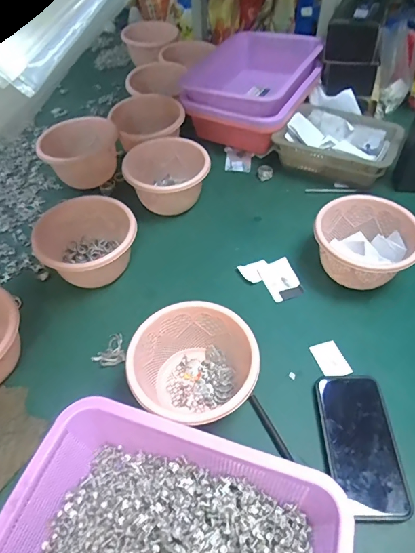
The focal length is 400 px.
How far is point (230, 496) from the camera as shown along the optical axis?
1.303 ft

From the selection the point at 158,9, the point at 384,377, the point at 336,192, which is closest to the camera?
the point at 384,377

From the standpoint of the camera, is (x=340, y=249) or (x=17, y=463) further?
(x=340, y=249)

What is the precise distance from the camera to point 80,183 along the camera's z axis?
75.0cm

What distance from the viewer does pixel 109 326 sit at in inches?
22.61

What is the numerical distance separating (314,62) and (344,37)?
7.9cm

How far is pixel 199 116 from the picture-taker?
80.0 centimetres

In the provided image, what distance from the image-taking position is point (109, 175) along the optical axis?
0.747 m

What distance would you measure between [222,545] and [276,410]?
17.7cm

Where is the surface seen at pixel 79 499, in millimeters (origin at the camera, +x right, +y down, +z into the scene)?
(-134, 233, 418)

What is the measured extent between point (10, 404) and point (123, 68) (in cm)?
88.2

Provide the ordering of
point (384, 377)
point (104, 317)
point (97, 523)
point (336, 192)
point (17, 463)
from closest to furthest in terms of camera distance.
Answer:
point (97, 523)
point (17, 463)
point (384, 377)
point (104, 317)
point (336, 192)

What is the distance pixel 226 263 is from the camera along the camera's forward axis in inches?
25.62

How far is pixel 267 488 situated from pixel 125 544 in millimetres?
145

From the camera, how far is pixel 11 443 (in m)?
0.464

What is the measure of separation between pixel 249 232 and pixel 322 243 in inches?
6.50

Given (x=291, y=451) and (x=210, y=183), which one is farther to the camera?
(x=210, y=183)

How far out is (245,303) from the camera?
595 mm

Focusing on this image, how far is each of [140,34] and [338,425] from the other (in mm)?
1004

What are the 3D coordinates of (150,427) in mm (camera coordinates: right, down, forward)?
(-59, 157, 413)

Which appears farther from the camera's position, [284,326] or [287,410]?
[284,326]

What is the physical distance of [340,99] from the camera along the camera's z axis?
79.4cm

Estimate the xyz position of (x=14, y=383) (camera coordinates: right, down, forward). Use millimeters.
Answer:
(-255, 141, 528)
